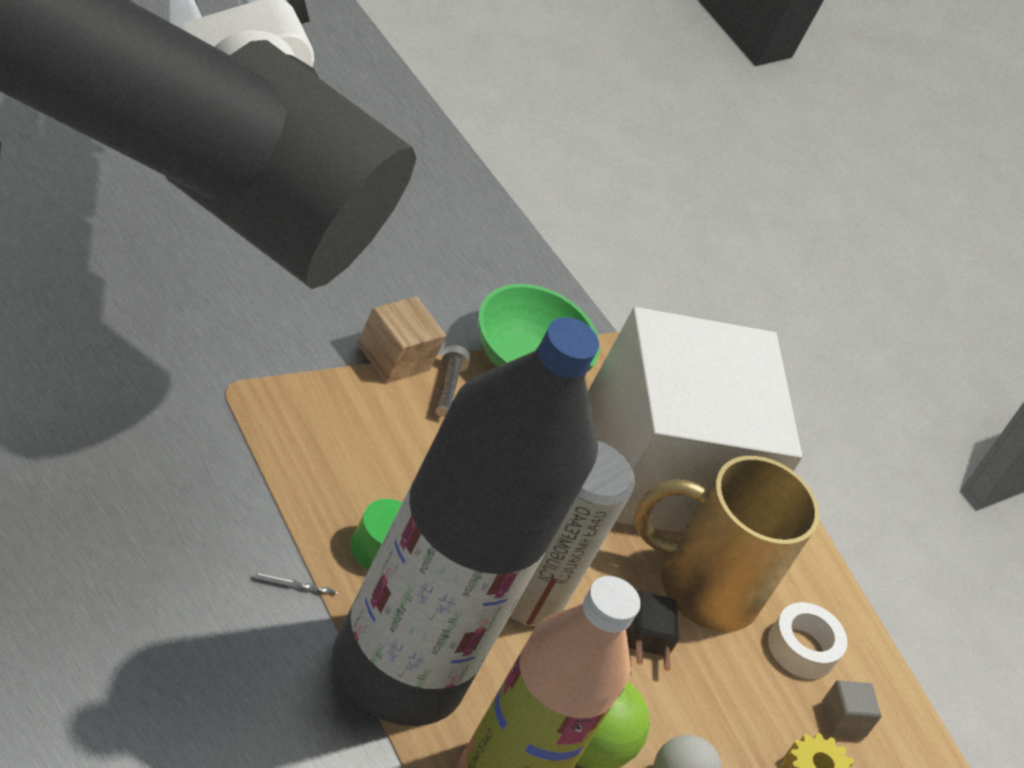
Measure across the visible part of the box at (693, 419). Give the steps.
True size ≈ 12.4 cm
Opposite edges: (671, 314), (708, 488)
Size in pixels = √((708 - 671)² + (488 - 314)²) = 178 px
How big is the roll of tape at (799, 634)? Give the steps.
True size ≈ 4.9 cm
Opposite edges: (777, 619), (837, 661)
Size in pixels = √((837 - 777)² + (661 - 619)²) = 73 px
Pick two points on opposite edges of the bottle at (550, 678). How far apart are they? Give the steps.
True size ≈ 6.1 cm
Opposite edges: (516, 659), (607, 712)
Size in pixels = √((607 - 516)² + (712 - 659)²) = 105 px
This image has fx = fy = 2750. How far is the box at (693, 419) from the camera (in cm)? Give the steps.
Distance = focal length × true size / size in pixels = 2750 × 12.4 / 178 = 191.6 cm
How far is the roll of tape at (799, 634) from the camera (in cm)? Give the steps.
Distance = focal length × true size / size in pixels = 2750 × 4.9 / 73 = 184.6 cm
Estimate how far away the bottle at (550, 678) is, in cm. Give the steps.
Distance = focal length × true size / size in pixels = 2750 × 6.1 / 105 = 159.8 cm
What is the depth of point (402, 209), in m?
2.001
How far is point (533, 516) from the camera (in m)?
1.547
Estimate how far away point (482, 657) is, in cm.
166.3
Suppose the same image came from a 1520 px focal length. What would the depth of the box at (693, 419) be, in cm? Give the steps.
Distance = focal length × true size / size in pixels = 1520 × 12.4 / 178 = 105.9 cm
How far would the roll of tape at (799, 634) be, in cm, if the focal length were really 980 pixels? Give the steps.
Distance = focal length × true size / size in pixels = 980 × 4.9 / 73 = 65.8 cm
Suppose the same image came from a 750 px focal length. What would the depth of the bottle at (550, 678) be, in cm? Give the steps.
Distance = focal length × true size / size in pixels = 750 × 6.1 / 105 = 43.6 cm
